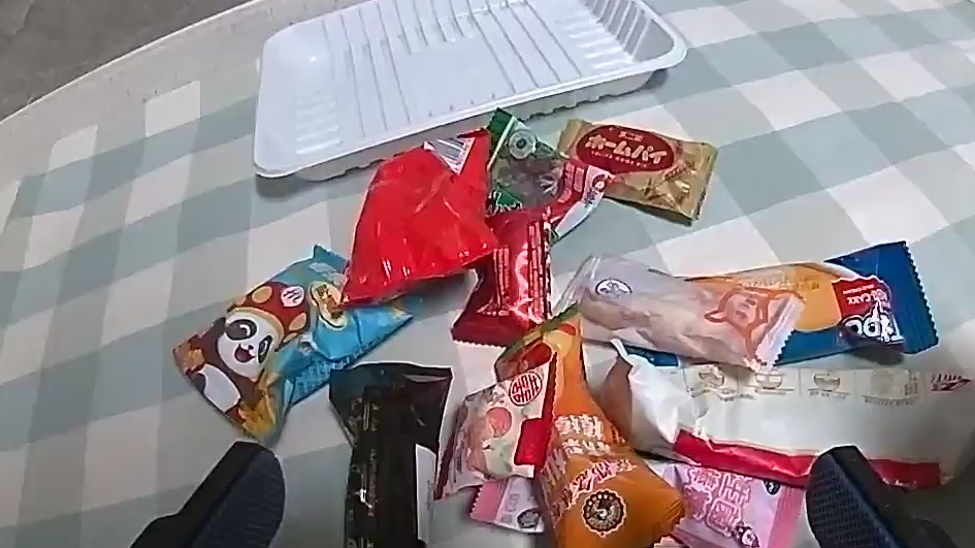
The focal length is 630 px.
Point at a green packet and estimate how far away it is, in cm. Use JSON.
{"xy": [543, 179], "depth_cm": 36.1}
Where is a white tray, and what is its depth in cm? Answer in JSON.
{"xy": [538, 35], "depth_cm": 51.4}
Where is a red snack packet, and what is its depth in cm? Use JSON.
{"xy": [422, 226], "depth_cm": 31.1}
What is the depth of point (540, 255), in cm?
33.0
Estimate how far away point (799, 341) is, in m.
0.274
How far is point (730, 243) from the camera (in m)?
0.340
